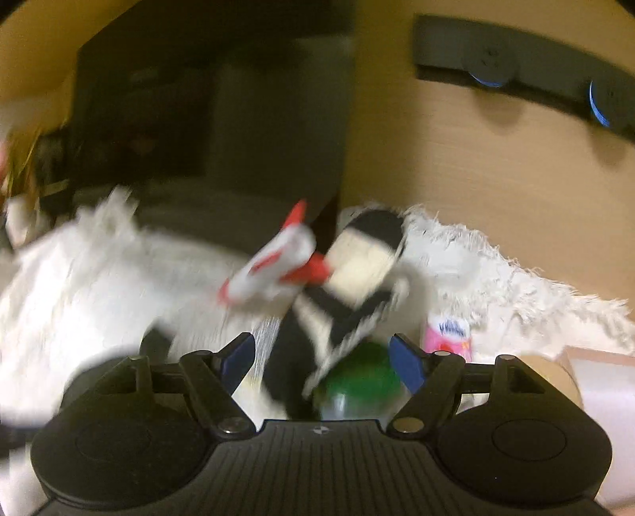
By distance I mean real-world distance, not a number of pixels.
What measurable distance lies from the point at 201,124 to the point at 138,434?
323mm

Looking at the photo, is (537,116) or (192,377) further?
(537,116)

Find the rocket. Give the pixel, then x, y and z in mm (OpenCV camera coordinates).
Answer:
[273,261], at (-38, -4, 223)

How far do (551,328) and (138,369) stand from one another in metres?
0.403

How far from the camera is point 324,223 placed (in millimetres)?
269

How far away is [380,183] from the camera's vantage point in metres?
0.350

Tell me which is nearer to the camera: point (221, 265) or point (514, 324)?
point (514, 324)

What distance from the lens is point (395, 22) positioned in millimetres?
255

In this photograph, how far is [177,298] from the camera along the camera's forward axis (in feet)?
1.024

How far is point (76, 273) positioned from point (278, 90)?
38.8 centimetres

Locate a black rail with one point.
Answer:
(516, 71)

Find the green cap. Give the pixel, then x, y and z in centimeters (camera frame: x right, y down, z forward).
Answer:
(357, 380), at (2.3, 7.6, 18.7)

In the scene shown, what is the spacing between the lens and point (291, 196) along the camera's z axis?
0.275 metres

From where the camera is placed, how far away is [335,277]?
22.2cm

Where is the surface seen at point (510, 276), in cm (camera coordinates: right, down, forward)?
(21.1, 1.1, 28.9)

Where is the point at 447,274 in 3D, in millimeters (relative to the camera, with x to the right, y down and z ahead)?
(135, 9, 304)

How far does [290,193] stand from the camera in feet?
0.901

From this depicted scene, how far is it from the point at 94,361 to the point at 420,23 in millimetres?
530

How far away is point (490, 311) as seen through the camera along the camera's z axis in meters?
0.293

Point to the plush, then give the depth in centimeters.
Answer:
(357, 270), 21.6 centimeters

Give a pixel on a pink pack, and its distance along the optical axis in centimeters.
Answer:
(446, 337), 27.0 centimeters

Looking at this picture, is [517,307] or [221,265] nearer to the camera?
[517,307]
